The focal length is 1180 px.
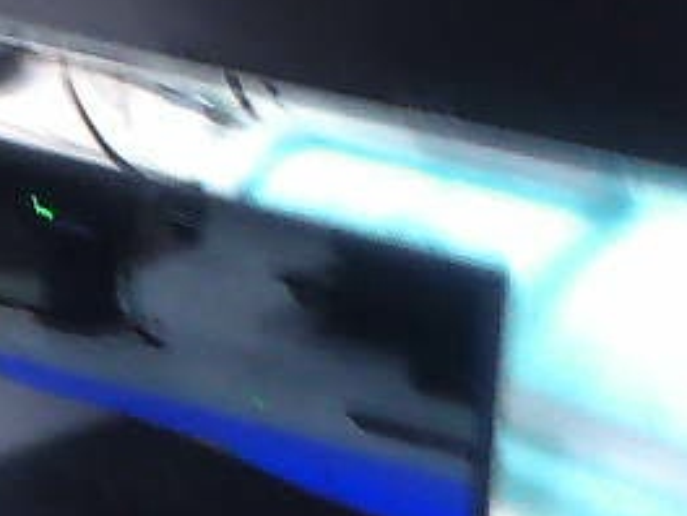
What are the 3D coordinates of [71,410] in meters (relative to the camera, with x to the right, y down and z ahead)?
(-0.089, 0.050, 0.383)

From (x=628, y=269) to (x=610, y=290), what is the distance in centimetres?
1.4

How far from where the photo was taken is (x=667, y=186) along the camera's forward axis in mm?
378

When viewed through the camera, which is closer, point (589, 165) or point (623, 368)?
point (589, 165)

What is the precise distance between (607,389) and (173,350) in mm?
164

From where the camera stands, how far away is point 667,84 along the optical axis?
0.36 metres

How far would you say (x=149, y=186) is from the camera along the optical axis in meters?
0.32

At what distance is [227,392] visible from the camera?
0.34 meters

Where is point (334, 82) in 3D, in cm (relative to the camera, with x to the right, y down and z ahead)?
(-0.3, -6.4, 42.7)

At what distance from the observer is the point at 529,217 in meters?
0.50

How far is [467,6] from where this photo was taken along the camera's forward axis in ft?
1.24

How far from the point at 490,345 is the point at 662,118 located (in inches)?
4.34

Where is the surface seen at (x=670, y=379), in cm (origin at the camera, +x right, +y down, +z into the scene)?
(11.4, 4.2, 42.7)

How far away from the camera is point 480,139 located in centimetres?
40.5

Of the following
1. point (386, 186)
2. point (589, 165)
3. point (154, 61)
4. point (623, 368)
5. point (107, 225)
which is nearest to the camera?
point (107, 225)

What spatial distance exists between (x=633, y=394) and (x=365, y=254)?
0.16 metres

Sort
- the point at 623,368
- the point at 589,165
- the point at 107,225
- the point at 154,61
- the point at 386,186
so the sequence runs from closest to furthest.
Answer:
the point at 107,225 < the point at 589,165 < the point at 623,368 < the point at 154,61 < the point at 386,186

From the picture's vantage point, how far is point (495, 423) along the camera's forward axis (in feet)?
1.00

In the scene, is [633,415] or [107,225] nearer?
[107,225]

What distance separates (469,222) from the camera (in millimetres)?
504

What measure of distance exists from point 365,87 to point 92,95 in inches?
17.03

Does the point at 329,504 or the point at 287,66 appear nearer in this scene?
the point at 329,504

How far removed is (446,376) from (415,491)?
0.04 meters
